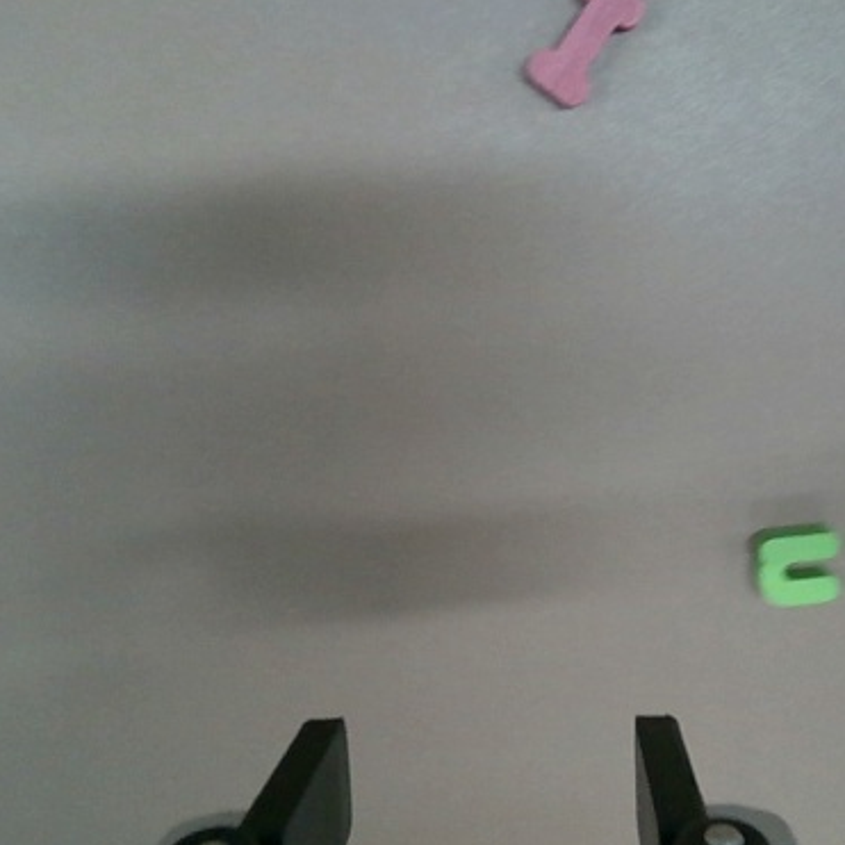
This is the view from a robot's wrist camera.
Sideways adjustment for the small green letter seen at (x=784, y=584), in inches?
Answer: Looks like 3.3 inches right.
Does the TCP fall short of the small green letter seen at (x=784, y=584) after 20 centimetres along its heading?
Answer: No
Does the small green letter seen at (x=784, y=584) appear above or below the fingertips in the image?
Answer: In the image, the small green letter seen at (x=784, y=584) is above the fingertips.
